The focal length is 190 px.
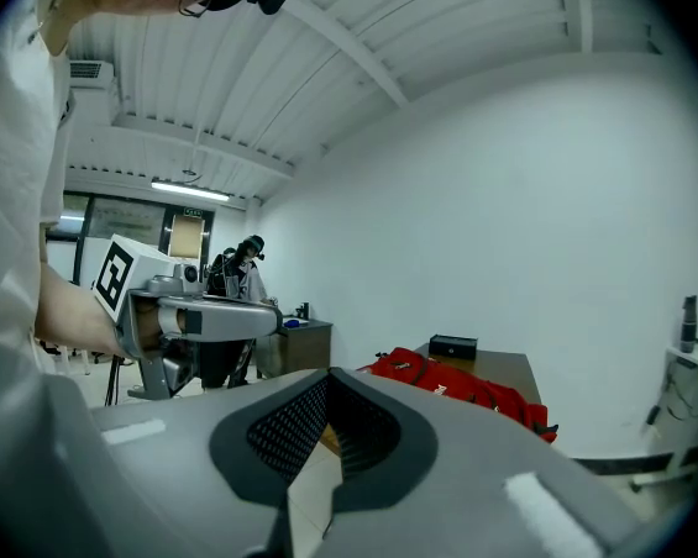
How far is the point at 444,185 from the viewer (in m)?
1.113

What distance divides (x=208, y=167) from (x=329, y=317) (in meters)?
2.951

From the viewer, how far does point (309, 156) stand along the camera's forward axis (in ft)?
7.340

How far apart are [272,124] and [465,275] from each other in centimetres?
238.1

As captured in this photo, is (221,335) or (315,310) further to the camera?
(315,310)

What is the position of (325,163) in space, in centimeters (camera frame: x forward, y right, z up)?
(198.4, -25.6, 136.1)

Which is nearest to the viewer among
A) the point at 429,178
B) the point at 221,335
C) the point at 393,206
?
the point at 221,335

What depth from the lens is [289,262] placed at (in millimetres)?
2339

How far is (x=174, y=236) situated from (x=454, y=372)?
4320 mm

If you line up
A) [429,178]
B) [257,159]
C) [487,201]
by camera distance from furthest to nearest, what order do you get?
1. [257,159]
2. [429,178]
3. [487,201]

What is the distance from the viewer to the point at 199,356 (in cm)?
14.5

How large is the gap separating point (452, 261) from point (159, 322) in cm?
126.0

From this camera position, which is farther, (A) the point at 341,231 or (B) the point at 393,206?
(A) the point at 341,231

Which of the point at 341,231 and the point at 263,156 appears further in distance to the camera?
the point at 263,156

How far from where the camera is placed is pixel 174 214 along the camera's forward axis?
2613mm

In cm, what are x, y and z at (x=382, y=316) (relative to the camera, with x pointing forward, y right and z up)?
(139.1, 25.4, -28.3)

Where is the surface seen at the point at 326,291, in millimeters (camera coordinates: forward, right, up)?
(1832, -219, -128)

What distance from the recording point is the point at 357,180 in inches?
64.14

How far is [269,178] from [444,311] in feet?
10.292

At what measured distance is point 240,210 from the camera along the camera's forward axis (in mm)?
3425

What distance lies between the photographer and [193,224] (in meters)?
2.870

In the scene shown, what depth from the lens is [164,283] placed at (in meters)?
0.124

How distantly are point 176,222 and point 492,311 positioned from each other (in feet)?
15.120
